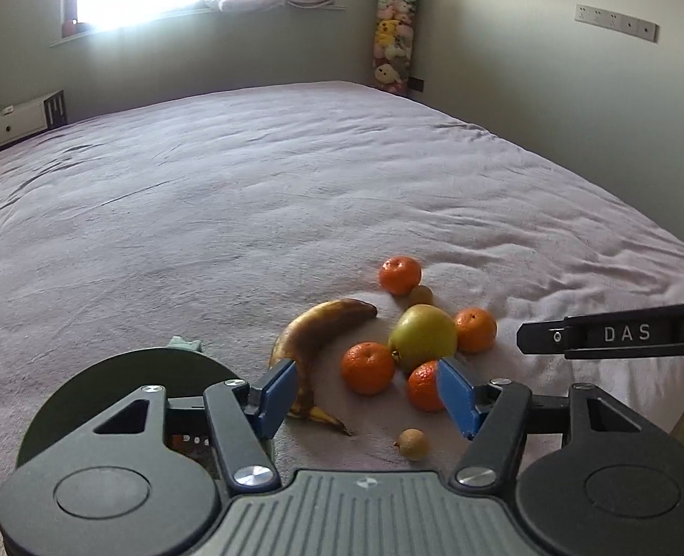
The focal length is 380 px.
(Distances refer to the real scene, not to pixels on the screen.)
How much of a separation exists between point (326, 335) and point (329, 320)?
0.048 feet

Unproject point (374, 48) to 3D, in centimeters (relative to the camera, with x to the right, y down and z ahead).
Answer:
(20.0, -155.4, 223.2)

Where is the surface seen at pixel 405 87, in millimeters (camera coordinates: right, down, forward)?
(421, -1304, 2345)

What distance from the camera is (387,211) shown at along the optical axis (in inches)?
22.85

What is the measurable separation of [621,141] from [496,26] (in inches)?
36.78

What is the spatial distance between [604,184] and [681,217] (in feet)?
1.35

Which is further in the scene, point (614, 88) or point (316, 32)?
point (316, 32)

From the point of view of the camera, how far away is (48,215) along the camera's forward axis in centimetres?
58.7

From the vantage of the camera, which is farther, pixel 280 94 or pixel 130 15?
pixel 130 15

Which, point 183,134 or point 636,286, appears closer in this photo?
point 636,286

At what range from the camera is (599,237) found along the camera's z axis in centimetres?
56.4

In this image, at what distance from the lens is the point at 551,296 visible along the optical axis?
0.43 m

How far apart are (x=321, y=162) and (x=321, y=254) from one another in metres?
0.33

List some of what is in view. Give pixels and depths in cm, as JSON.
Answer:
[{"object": "yellow-green apple", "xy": [423, 338], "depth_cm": 32.4}, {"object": "green bowl", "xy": [110, 373], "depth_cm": 25.1}, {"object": "brown-spotted banana", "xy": [314, 338], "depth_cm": 34.6}]

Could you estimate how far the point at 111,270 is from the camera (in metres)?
0.45

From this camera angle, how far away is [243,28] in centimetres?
185.0

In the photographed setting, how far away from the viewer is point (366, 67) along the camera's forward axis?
233.8 centimetres

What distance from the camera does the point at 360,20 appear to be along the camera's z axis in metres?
2.13
